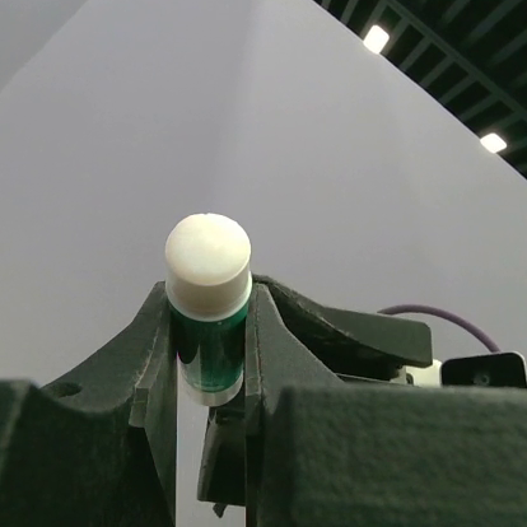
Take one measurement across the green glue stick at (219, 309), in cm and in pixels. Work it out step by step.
Real size ~ 1.8 cm
Opposite edges: (172, 309), (247, 309)
Size in the image = 247 - 172 = 75 px
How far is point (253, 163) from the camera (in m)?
0.83
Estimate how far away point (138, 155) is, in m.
0.83
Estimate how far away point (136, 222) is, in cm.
82.7
